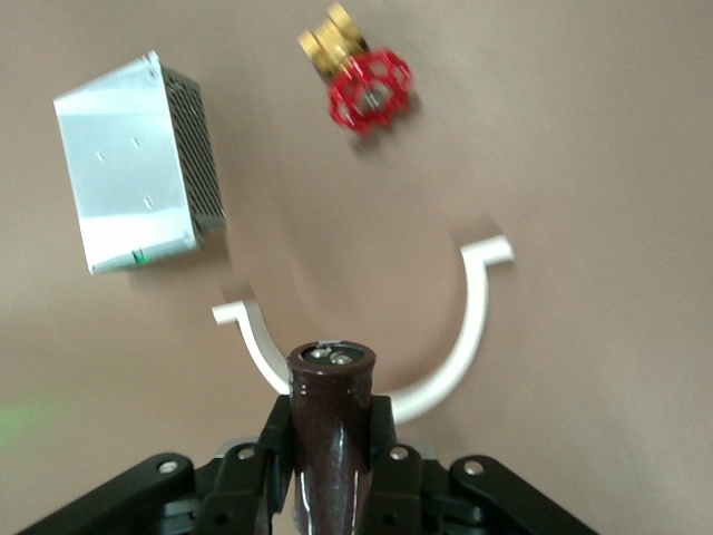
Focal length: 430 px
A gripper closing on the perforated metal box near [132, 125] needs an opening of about 10.3 cm.
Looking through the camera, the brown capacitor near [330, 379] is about 13.4 cm away.
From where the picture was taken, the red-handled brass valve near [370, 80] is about 23.3 cm away.
